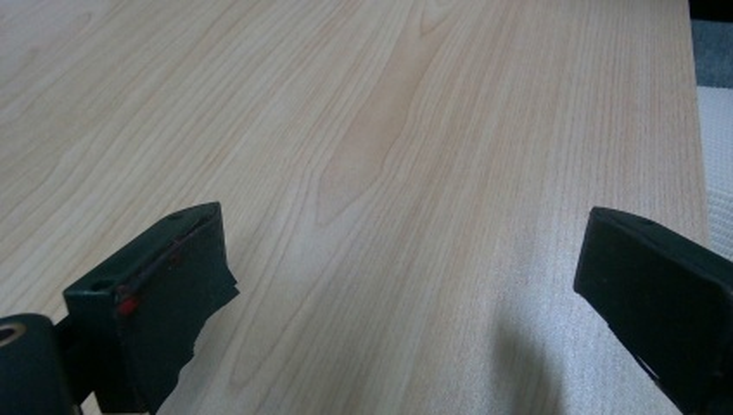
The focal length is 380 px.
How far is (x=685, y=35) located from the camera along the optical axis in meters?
0.19

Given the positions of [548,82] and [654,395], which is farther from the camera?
[548,82]

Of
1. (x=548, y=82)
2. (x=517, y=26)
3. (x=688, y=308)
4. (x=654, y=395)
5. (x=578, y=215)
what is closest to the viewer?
(x=688, y=308)

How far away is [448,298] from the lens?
12.1cm

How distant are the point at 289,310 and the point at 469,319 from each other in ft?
0.19

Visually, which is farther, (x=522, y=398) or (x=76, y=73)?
(x=76, y=73)

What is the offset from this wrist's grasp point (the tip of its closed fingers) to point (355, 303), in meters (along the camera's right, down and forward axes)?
(-0.013, 0.024, 0.009)

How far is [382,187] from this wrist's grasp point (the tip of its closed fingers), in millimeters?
38

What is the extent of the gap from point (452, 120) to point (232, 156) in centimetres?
9.8

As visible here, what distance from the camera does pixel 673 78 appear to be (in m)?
0.17

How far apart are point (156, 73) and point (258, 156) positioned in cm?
9.4

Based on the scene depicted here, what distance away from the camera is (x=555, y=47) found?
0.19 metres

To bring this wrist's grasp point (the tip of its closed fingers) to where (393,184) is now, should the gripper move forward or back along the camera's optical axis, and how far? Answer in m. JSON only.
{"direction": "forward", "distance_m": 0.035}

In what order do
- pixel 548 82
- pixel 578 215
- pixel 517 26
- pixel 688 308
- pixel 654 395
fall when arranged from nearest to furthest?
pixel 688 308
pixel 654 395
pixel 578 215
pixel 548 82
pixel 517 26

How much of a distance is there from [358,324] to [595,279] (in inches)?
2.65

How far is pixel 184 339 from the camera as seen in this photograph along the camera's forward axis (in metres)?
0.08

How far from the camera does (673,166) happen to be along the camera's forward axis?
0.468 ft

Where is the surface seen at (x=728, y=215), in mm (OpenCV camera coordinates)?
(137, 3, 141)

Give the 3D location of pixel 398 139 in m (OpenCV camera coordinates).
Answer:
(0.014, -0.030, 0.162)

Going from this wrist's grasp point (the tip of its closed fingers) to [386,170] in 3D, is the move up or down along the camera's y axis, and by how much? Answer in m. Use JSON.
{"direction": "up", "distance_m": 0.023}

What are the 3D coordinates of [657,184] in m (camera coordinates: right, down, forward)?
(0.109, -0.009, 0.139)

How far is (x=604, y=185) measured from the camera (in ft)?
0.46

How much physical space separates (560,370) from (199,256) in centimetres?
10.2

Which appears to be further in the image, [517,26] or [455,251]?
[517,26]

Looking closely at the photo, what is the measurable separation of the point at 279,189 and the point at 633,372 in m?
0.13

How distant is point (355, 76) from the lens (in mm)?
188

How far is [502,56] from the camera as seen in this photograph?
0.19m
